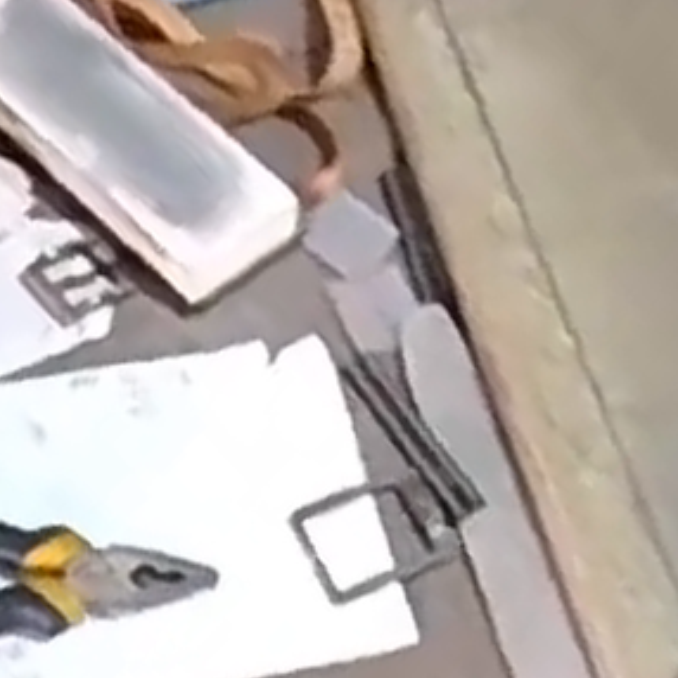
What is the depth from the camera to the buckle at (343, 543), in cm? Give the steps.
Edge pixels: (309, 563), (446, 504)
True size across the line of sight ~ 5.8 cm
Apparent size = sqrt((446 - 309)**2 + (563 - 504)**2) = 149 px
Focal length ~ 1730 px
Distance = focal length * true size / apparent size = 1730 * 5.8 / 149 = 67.3 cm
